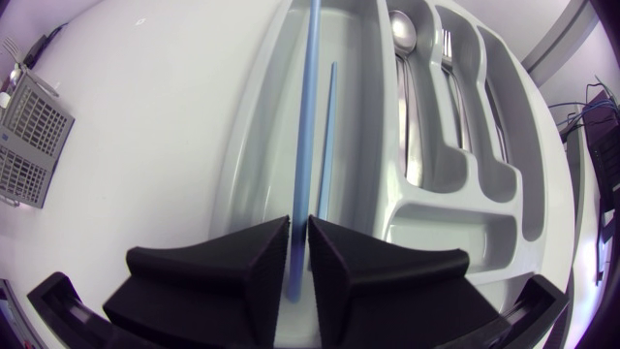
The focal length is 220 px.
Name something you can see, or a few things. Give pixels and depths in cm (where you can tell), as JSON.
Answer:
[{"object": "grey plastic drawer organizer", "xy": [455, 218], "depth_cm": 12.2}, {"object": "slender light blue rod", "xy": [309, 115]}, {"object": "silver fork", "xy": [446, 48]}, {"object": "silver spoon", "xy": [405, 36], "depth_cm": 19.1}]

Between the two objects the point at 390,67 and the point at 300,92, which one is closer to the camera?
the point at 390,67

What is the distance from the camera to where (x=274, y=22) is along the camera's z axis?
0.455 feet

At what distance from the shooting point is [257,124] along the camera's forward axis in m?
0.13

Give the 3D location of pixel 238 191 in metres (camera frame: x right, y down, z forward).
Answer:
(-0.033, 0.015, 0.113)

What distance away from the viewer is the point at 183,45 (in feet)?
0.67

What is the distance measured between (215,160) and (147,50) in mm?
200

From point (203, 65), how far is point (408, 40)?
217 millimetres

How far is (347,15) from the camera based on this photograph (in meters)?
0.22

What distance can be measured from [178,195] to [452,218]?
0.20 m

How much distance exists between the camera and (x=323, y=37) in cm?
20.6

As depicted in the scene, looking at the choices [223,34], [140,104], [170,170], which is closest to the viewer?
[170,170]

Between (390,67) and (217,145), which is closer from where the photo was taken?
(390,67)

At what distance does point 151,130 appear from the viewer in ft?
0.55

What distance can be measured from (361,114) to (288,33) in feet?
0.30

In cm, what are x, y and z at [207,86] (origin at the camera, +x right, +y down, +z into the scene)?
(-8.7, -7.1, 18.3)

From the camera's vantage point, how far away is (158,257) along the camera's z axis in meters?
0.04

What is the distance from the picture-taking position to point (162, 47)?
205mm
